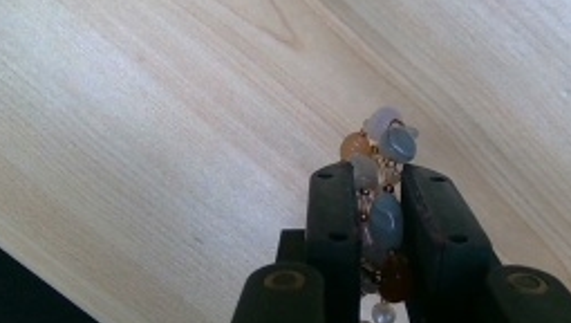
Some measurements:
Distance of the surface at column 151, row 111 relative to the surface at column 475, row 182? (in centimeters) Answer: 12.1cm
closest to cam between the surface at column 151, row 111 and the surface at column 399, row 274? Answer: The surface at column 399, row 274
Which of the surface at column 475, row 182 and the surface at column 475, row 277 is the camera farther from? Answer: The surface at column 475, row 182
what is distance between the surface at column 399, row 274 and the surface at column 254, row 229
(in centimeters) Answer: 10.1cm
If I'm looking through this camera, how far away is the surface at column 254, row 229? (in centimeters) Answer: 18.5cm
